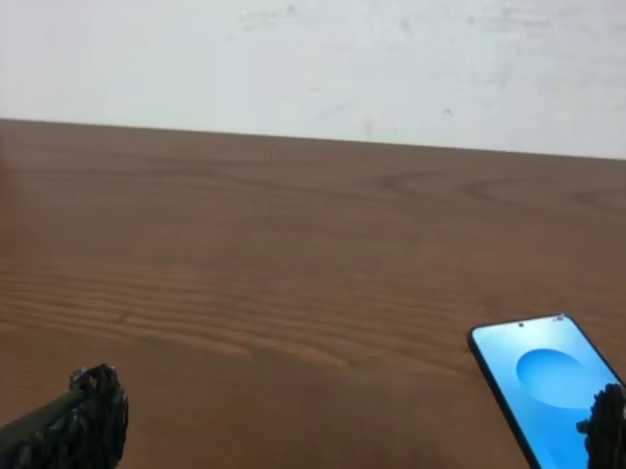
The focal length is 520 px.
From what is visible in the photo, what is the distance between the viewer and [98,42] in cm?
61.8

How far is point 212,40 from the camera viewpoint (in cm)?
59.2

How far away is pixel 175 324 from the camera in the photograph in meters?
0.362

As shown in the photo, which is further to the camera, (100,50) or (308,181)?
(100,50)

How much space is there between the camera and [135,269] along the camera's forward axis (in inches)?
16.34

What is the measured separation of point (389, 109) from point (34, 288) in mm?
395

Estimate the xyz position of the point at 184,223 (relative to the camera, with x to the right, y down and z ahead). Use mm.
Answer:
(-112, -10, 471)

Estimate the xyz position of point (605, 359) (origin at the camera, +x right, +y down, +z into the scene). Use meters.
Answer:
(0.188, 0.080, 0.318)

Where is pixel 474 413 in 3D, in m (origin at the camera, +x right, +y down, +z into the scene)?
(0.092, 0.102, 0.289)

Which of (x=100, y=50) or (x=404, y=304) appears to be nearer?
(x=404, y=304)

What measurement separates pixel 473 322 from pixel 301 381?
12.6 cm

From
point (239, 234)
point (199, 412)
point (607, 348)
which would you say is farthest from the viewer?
point (239, 234)

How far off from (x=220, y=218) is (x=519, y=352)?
28.1 centimetres

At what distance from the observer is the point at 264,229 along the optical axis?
0.460 m

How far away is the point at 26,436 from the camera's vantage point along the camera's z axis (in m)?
0.078

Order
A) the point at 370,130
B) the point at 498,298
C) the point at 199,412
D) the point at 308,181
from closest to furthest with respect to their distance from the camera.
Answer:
the point at 199,412
the point at 498,298
the point at 308,181
the point at 370,130

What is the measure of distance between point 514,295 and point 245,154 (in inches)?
13.36

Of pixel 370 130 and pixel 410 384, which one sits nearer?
pixel 410 384

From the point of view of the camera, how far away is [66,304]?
383mm

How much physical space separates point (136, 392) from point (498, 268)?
273mm

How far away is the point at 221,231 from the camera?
0.459 meters

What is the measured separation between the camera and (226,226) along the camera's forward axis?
466 millimetres

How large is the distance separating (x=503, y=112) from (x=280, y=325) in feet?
1.225
